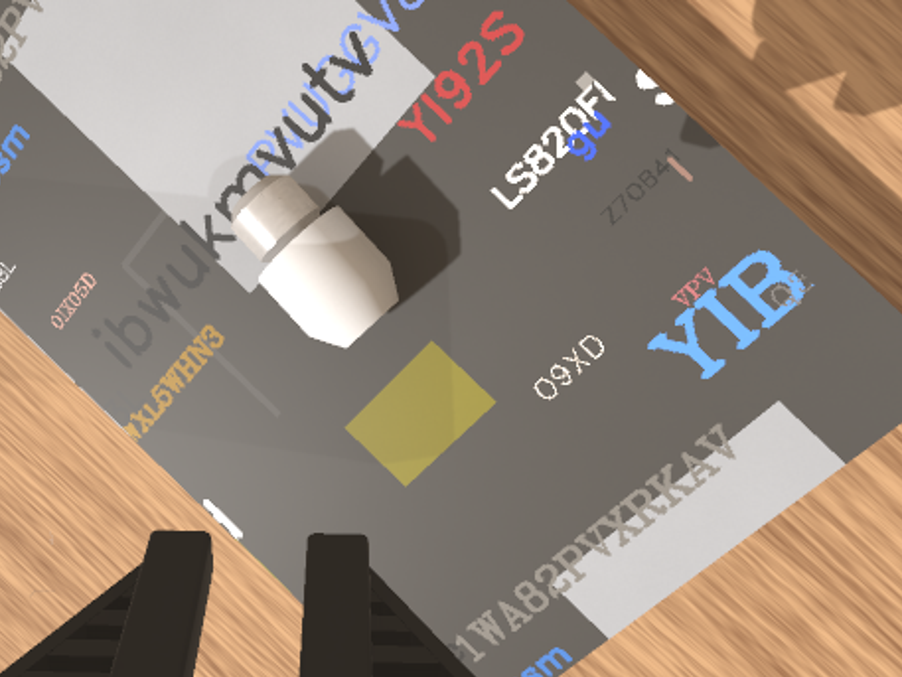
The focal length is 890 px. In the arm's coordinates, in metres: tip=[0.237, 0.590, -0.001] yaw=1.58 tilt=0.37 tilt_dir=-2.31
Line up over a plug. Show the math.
Plug: pixel (314, 261)
Where the gripper would land: (395, 377)
Error right in the picture ≈ -0.012 m
Error up in the picture ≈ 0.029 m
Picture right, in the arm's axes = (cos(yaw), sin(yaw)) = (cos(1.58), sin(1.58)) = (-0.009, 1.000)
Picture up, in the arm's axes = (-sin(yaw), cos(yaw)) = (-1.000, -0.009)
Move = error right × picture right + error up × picture up = -0.012 × (-0.009, 1.000) + 0.029 × (-1.000, -0.009) = (-0.029, -0.012) m
Goal = tip + move = (0.237, 0.590) + (-0.029, -0.012) = (0.208, 0.578) m
Length of the move = √((-0.029)² + (-0.012)²) = 0.031 m
Already lined up (within 0.02 m)? 0.031 ≥ 0.02, so no
